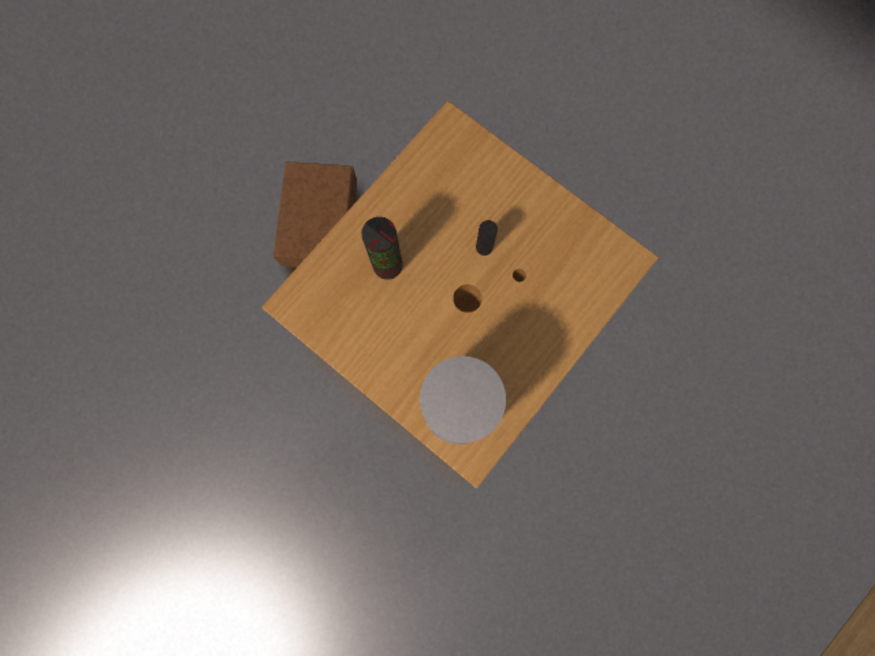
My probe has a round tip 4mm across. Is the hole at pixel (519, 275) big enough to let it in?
Yes

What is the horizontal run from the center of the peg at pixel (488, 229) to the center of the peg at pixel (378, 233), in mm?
42

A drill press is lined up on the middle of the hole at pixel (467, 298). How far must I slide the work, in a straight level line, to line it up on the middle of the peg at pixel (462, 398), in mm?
47

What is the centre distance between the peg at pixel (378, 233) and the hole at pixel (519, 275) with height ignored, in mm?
56

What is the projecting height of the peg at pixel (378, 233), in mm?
39

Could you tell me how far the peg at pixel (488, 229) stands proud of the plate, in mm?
22

